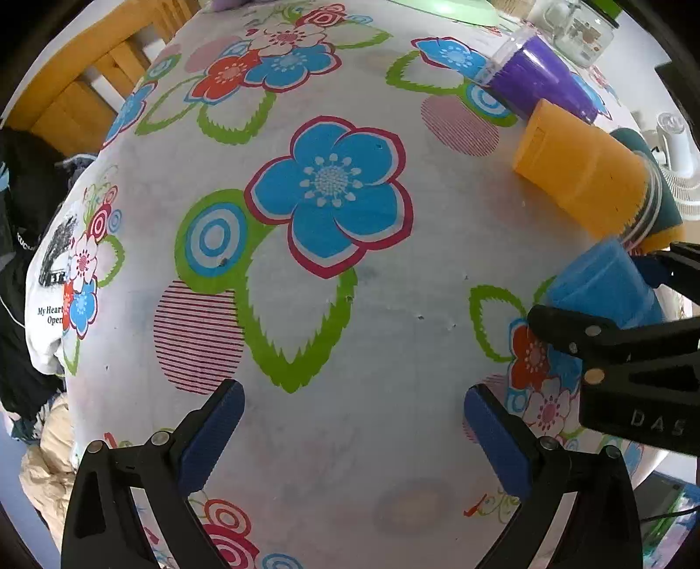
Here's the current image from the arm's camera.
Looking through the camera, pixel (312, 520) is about 4.3 inches away.
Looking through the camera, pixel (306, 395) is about 4.6 inches away.
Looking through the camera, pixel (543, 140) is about 3.5 inches away.
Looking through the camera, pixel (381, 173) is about 5.0 inches away.
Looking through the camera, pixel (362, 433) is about 4.6 inches away.
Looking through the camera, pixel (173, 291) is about 4.7 inches away.
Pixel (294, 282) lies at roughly 4.8 inches from the camera.
